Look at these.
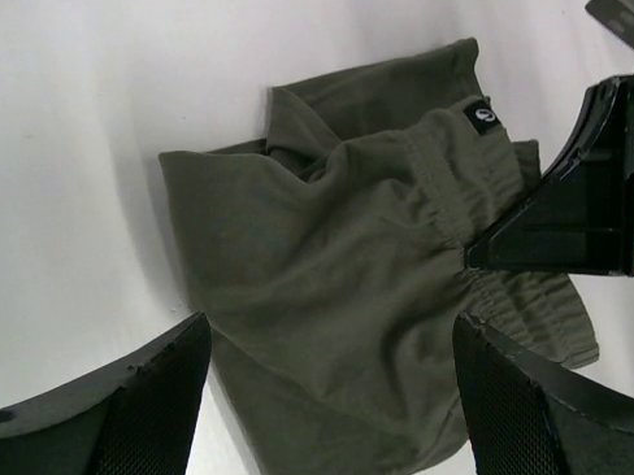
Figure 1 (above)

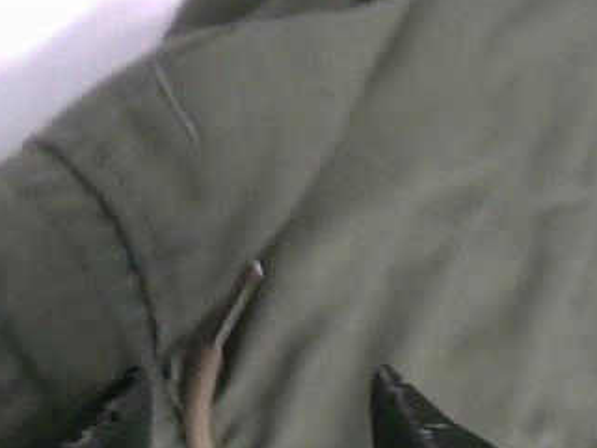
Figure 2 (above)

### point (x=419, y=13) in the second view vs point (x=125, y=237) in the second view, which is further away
Point (x=419, y=13) in the second view.

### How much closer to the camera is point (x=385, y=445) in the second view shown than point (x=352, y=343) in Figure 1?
15.9cm.

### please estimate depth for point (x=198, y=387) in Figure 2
Around 16.6cm.

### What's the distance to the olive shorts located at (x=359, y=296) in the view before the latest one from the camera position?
Around 28.0cm.

